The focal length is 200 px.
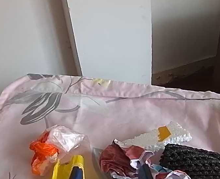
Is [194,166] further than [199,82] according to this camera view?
No

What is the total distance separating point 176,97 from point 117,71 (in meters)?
0.44

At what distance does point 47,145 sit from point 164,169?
0.13 meters

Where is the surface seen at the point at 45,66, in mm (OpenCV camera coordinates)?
(-236, -89, 717)

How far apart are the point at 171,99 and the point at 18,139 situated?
236 millimetres

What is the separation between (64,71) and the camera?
2.490ft

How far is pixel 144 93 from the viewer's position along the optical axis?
0.31 meters

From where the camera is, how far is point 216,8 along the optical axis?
104.5 centimetres

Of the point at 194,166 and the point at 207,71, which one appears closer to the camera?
the point at 194,166

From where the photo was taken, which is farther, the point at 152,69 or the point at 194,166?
the point at 152,69

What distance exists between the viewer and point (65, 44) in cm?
70.5

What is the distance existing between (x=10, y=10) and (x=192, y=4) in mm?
886

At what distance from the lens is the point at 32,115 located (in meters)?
0.31

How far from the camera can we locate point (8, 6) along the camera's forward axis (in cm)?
55.2

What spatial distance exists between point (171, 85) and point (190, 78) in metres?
0.16

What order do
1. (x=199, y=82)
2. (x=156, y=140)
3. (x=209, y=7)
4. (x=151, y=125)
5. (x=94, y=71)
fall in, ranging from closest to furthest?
(x=156, y=140), (x=151, y=125), (x=94, y=71), (x=209, y=7), (x=199, y=82)

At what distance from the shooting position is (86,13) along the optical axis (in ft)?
1.86

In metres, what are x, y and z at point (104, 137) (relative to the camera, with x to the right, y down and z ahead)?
(-0.007, 0.063, 0.262)

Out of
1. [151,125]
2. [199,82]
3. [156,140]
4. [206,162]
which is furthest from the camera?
[199,82]

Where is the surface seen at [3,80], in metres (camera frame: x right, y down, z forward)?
(-0.386, -0.045, 0.666)

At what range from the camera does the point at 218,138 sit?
9.12 inches

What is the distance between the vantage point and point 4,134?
11.15 inches

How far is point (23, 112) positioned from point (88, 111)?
0.12 meters
